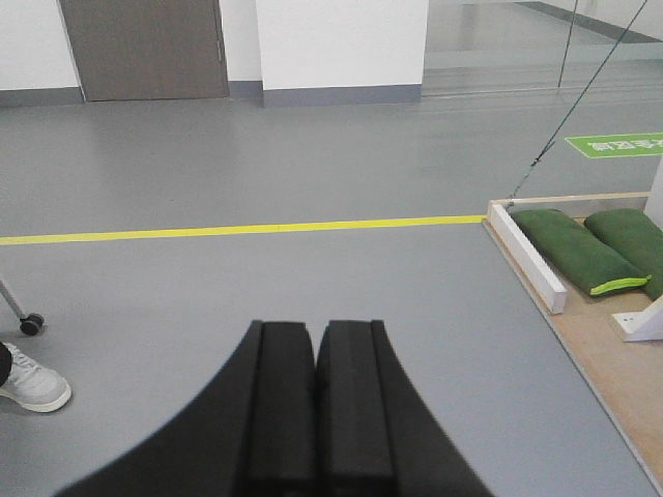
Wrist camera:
| sensor-to-point at [84, 70] distance (metres) | 3.19 |
| viewer distance to the point at [68, 174] (metres) | 2.37 |
| far object the point at [298, 224] vs the point at [133, 406] | point at [298, 224] |
